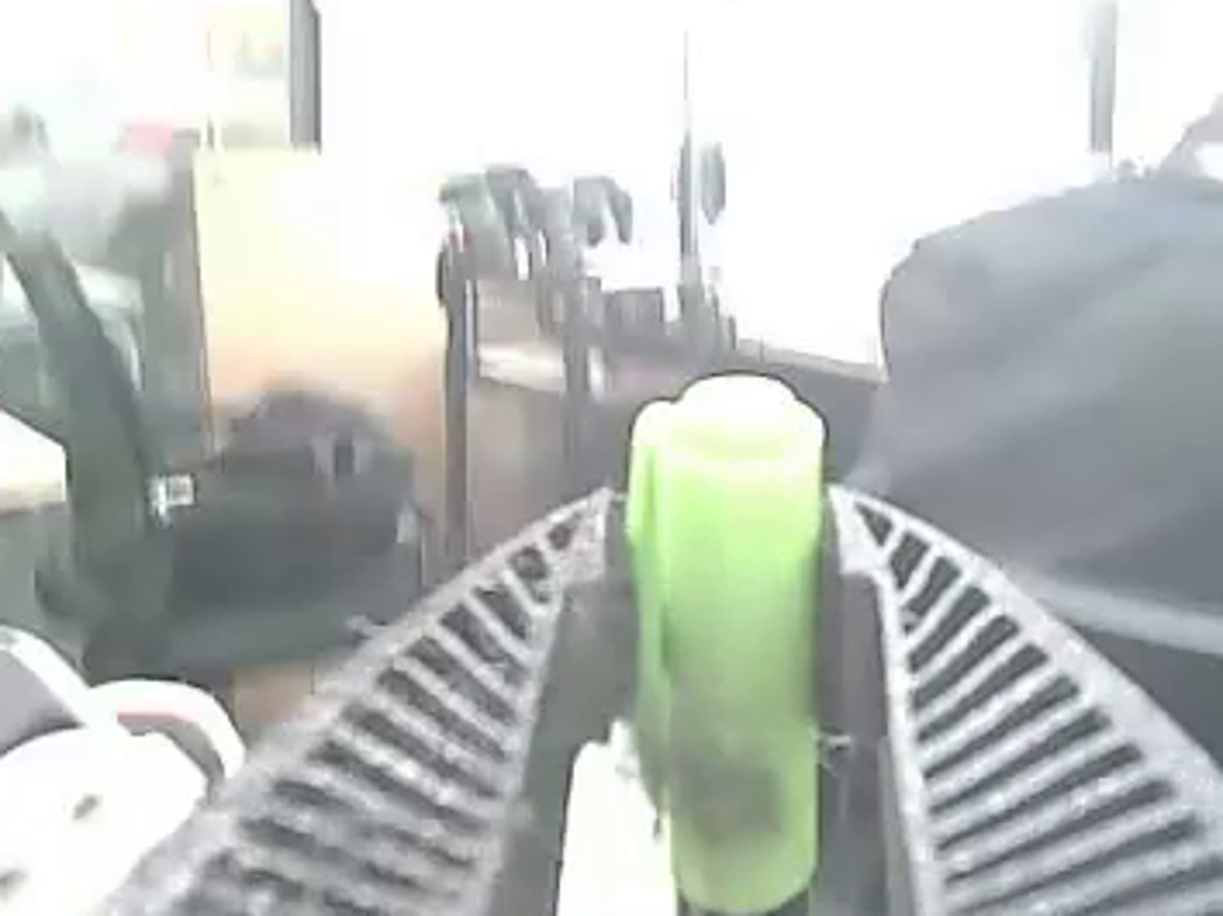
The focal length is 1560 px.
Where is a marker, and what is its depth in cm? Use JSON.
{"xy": [723, 461], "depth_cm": 12.0}
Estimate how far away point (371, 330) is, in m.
2.158
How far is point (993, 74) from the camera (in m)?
2.418
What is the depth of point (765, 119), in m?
2.642
